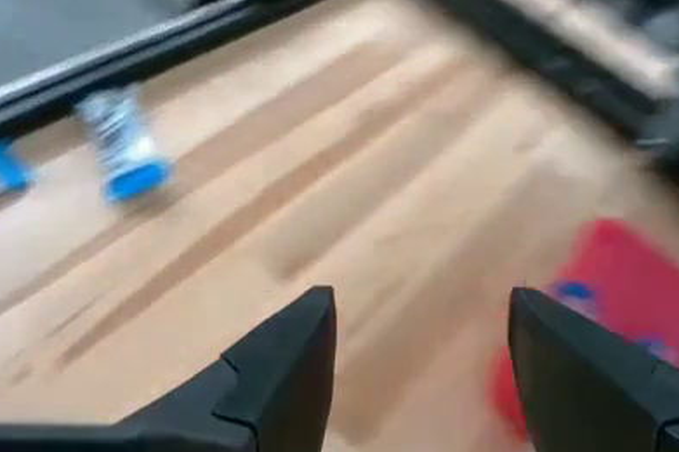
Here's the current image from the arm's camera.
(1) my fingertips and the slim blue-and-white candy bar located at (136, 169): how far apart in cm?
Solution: 28
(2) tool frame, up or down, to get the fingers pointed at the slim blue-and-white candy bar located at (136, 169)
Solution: down
